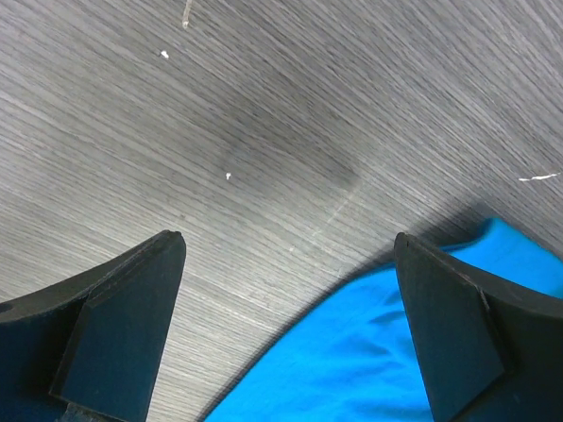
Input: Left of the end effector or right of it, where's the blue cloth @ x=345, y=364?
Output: right
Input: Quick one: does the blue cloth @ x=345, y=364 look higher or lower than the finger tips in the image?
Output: lower
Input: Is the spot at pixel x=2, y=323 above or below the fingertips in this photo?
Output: below
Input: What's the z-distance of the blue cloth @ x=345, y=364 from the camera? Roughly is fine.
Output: 9 in
